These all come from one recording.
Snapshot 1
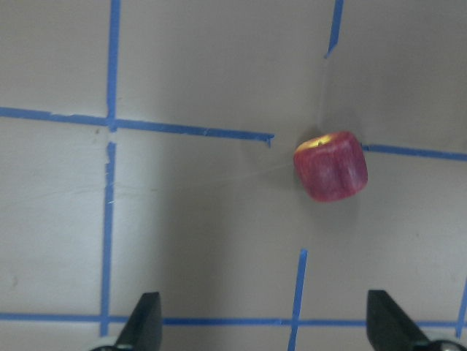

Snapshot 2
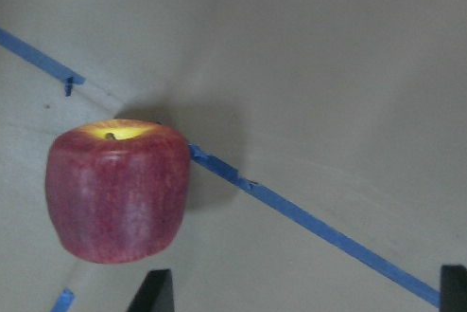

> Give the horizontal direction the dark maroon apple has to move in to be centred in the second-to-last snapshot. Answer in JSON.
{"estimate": "left"}
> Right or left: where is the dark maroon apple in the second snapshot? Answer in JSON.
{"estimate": "left"}
